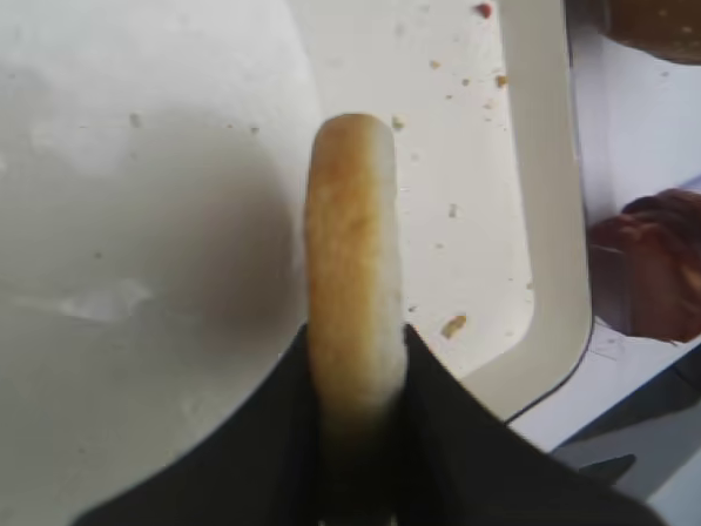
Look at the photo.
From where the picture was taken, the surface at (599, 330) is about 296 mm away.
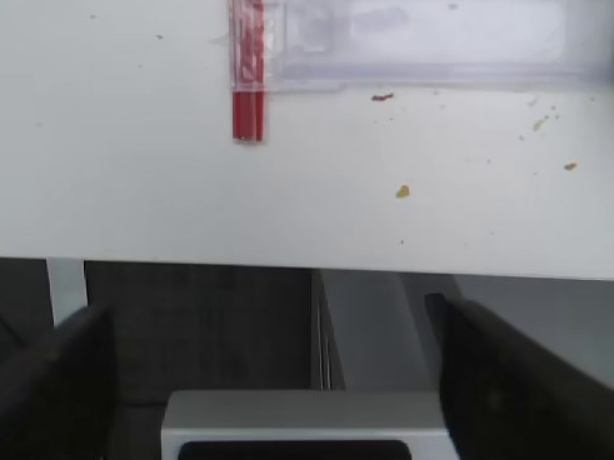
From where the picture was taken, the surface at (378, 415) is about 229 mm away.
